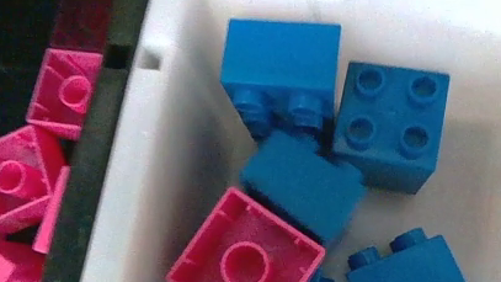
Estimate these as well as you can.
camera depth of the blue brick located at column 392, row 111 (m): 0.144
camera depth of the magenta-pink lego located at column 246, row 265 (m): 0.130
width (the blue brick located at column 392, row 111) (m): 0.030
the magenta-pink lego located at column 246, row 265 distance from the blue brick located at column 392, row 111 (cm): 6.3
